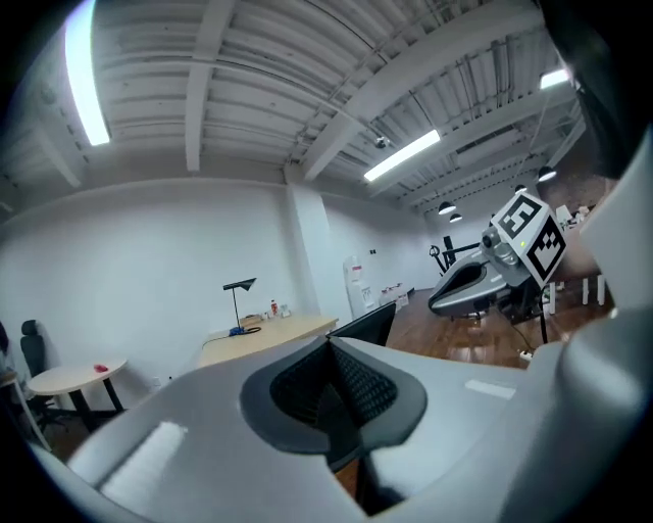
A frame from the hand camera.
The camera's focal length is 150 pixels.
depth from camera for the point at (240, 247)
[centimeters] About 178.5 cm
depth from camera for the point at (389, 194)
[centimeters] About 440.1 cm
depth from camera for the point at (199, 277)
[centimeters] About 143.0 cm
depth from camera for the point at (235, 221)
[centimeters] About 179.1 cm
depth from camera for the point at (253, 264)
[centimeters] About 185.4 cm
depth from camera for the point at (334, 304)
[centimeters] About 215.9 cm
